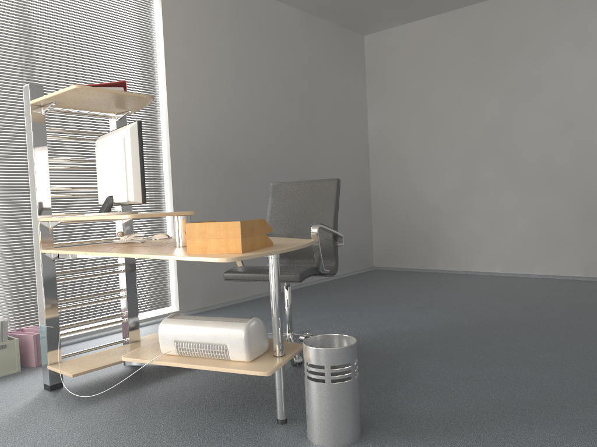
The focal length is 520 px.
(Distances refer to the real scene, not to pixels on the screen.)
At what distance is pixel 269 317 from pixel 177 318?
76.7 inches

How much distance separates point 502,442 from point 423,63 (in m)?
5.06

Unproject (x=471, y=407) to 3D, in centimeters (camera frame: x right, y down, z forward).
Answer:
(74, 78, 220)

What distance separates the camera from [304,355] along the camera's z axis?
197 centimetres

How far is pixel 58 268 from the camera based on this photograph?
3609 mm

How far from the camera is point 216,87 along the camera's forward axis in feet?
15.3

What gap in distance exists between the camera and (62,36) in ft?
12.0

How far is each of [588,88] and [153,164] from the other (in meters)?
4.17

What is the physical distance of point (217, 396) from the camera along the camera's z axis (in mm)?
2462

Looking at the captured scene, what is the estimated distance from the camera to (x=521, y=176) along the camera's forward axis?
5.47m

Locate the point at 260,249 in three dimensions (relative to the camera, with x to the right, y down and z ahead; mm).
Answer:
(-146, 101, 1971)

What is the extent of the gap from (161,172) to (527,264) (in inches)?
152

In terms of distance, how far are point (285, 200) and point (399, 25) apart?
3.89m

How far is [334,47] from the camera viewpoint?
6.09 meters

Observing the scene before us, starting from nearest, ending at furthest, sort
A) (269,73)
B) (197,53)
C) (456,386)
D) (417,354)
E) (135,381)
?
(456,386) < (135,381) < (417,354) < (197,53) < (269,73)

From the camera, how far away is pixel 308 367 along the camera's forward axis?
6.36 ft

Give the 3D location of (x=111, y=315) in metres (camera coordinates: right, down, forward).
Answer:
(-1.07, 0.53, 2.94)

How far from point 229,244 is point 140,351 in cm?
79

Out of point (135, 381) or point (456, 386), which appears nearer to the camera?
point (456, 386)

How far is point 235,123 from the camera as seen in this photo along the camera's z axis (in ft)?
15.9

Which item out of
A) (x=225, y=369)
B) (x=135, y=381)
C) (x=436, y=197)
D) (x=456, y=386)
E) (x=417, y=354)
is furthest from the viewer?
(x=436, y=197)

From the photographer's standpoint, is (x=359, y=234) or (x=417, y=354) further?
(x=359, y=234)
